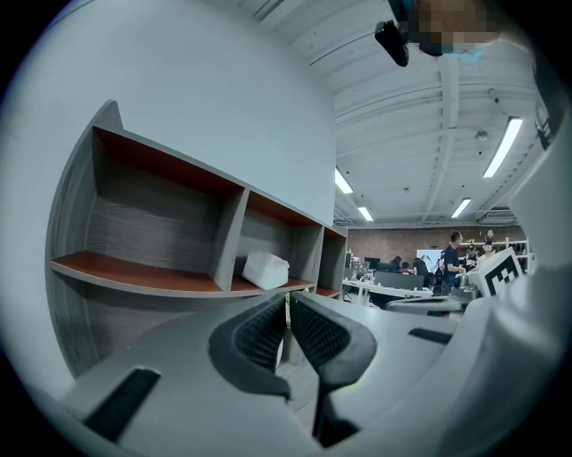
How far apart, point to point, are the spot at pixel <384, 279> and the spot at pixel <338, 126> in metres? Format: JSON
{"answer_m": 2.54}

How far is the spot at pixel <180, 302> from me, looking through this camera in metres? Format: JSON
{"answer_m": 0.25}

Distance between the spot at pixel <392, 235> and the spot at pixel <206, 127> please
(in metres) Format: JSON
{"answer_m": 5.15}

Let me know the depth of the spot at pixel <392, 235>. (in metres) Format: JSON
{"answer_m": 3.79}

What depth does the camera see the spot at pixel <384, 279> at in metres? Format: JSON
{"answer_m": 1.96}

depth of the spot at pixel <206, 127>
(in metres) Format: JSON
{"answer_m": 0.29}

Is it more than 3 m from the camera to the spot at pixel <360, 132>? Format: JSON
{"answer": false}

